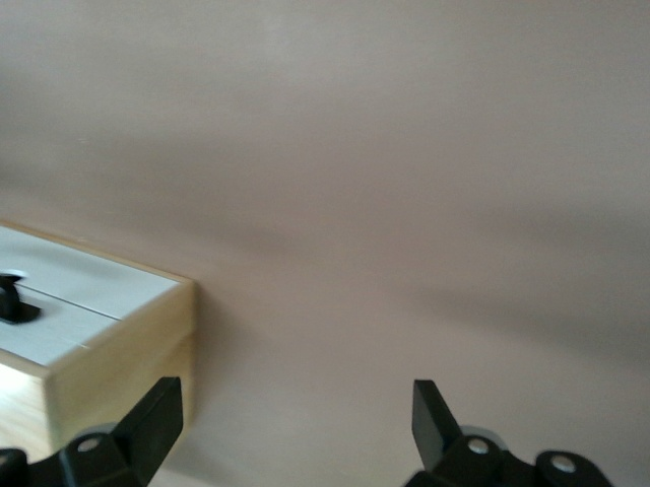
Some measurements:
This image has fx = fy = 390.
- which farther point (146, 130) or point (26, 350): Point (146, 130).
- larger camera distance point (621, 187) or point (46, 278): Point (46, 278).
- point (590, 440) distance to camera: 396 millimetres.
